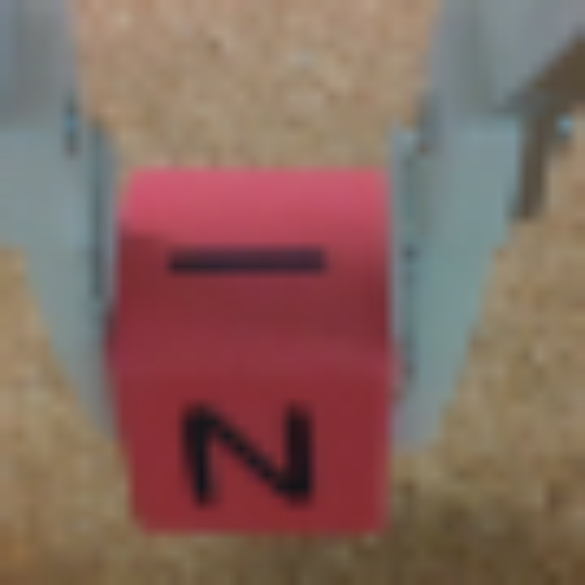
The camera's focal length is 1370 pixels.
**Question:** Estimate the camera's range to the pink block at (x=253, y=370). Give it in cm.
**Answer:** Approximately 18.2 cm

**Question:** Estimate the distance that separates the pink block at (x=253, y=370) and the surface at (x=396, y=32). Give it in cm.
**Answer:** Approximately 14.6 cm

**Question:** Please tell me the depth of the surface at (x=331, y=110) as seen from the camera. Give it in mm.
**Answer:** Approximately 293 mm

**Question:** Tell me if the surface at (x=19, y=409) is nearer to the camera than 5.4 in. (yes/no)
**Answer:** No

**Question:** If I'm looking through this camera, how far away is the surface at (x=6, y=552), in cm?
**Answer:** Approximately 21.8 cm

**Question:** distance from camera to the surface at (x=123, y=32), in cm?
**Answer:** Approximately 31.1 cm

